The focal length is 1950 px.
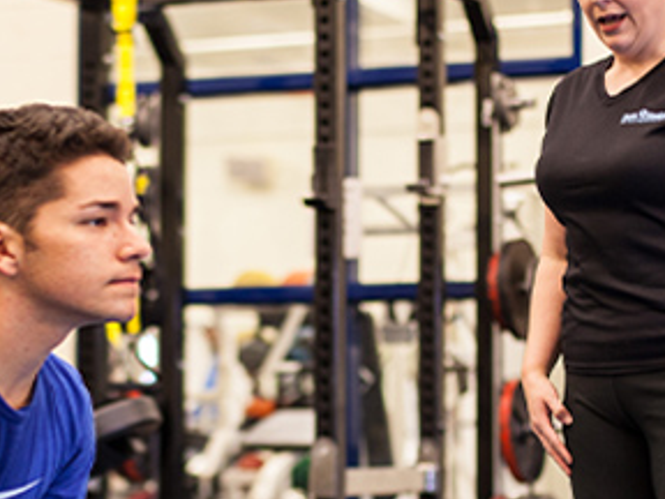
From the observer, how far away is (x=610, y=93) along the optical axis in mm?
2300

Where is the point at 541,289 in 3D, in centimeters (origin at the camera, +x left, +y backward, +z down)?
(-26, -242, 5)

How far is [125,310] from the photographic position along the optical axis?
1.72 meters

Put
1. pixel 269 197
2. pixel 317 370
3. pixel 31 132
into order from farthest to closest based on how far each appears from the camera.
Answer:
1. pixel 269 197
2. pixel 317 370
3. pixel 31 132

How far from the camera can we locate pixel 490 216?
460 cm

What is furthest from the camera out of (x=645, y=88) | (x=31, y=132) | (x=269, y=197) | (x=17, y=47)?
(x=269, y=197)

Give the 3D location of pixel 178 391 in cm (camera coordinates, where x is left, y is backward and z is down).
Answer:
(35, -446, 33)

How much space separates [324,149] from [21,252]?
7.13 feet

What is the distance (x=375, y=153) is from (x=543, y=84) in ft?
2.74

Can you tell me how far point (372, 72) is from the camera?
5.51 m

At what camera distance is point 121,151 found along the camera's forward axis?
5.76ft

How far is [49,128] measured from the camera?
1.70 metres

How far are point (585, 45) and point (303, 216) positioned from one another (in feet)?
8.51

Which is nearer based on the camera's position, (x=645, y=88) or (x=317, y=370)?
(x=645, y=88)

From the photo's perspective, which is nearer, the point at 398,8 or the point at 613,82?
the point at 613,82

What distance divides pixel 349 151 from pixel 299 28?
138 centimetres

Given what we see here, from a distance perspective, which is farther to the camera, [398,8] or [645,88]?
[398,8]

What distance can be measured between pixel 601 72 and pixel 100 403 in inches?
86.5

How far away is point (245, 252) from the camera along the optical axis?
740cm

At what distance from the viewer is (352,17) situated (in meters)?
5.60

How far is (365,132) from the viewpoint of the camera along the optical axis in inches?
248

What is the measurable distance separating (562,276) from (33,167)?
888mm

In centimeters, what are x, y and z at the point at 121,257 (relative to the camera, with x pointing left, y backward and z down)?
(19, -171, 1)
